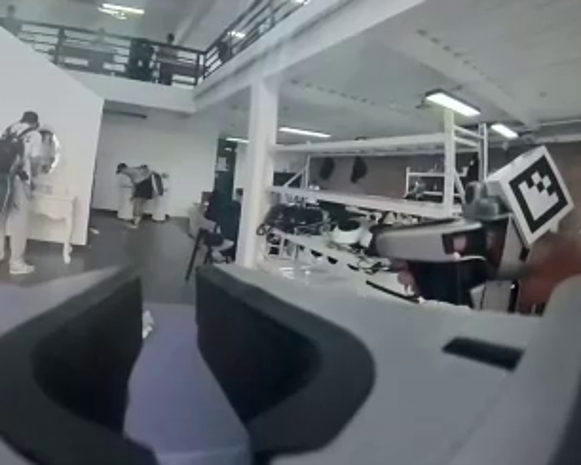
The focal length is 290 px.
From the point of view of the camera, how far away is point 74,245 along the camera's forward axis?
3224 millimetres

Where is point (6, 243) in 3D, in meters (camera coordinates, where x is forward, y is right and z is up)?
(2.166, -2.909, -0.400)

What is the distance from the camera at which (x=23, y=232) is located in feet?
6.692

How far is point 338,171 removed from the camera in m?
3.287

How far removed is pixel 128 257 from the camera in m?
3.510

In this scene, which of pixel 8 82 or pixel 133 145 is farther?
pixel 133 145

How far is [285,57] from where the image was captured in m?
2.653

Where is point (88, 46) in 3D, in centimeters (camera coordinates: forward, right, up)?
(358.9, -361.3, 337.3)

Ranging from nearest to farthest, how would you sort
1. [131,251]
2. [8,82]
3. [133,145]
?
1. [8,82]
2. [131,251]
3. [133,145]

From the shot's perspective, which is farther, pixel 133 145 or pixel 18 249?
pixel 133 145

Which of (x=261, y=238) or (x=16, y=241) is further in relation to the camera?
(x=261, y=238)

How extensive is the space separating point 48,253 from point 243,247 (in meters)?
2.391

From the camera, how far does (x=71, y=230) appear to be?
2732 millimetres

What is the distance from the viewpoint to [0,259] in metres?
1.994

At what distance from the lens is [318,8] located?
2.059 m

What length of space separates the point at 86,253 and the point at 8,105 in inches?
87.47

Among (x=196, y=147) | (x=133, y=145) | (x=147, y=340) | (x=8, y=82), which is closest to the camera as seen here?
(x=147, y=340)

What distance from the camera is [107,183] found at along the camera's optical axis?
5.082 m

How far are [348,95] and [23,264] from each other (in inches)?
194.48

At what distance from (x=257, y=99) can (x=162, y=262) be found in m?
2.469

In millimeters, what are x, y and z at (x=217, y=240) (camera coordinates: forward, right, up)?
(3255, -796, -107)

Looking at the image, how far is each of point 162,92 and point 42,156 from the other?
3.163 meters

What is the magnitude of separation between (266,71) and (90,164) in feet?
8.356
